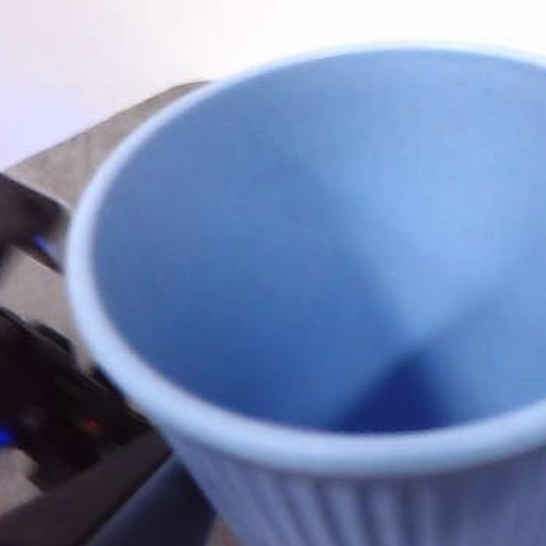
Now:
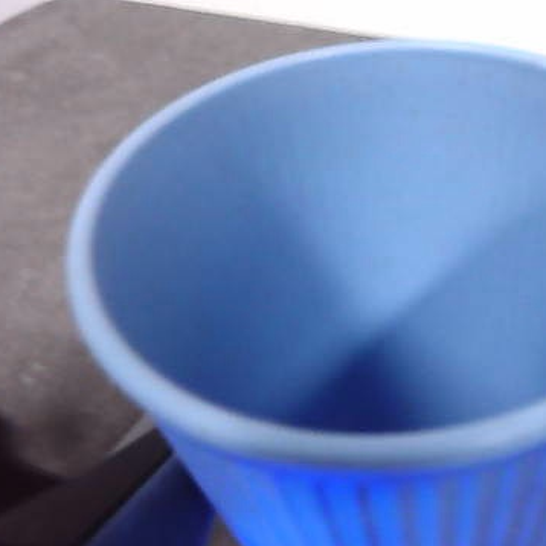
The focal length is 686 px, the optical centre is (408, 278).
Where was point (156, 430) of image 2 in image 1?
on the gripper
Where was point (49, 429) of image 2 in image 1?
hidden
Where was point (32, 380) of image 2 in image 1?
hidden
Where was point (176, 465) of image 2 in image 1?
on the gripper
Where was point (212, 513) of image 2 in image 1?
on the gripper
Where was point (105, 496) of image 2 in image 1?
on the gripper
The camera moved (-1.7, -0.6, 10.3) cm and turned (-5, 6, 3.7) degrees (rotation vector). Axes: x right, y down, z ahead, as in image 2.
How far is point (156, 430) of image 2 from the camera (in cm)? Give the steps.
In image 1: it moves with the camera, so can't triangulate
Depth ≈ 11.3 cm
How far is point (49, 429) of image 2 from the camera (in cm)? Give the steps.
In image 1: hidden, so can't triangulate
Depth ≈ 39.6 cm
